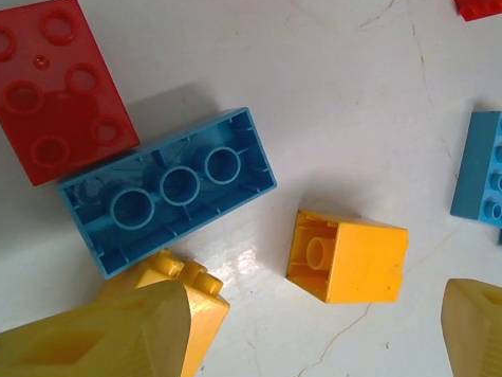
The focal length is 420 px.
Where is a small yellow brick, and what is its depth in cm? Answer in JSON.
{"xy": [348, 258], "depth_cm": 16.2}
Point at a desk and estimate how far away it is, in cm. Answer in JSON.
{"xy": [371, 84], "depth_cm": 20.6}
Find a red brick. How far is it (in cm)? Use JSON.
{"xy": [49, 89], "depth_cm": 11.8}
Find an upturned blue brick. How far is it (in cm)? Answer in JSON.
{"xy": [170, 190], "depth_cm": 13.7}
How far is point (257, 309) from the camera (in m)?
0.177
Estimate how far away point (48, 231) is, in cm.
13.5
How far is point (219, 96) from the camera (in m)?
0.165
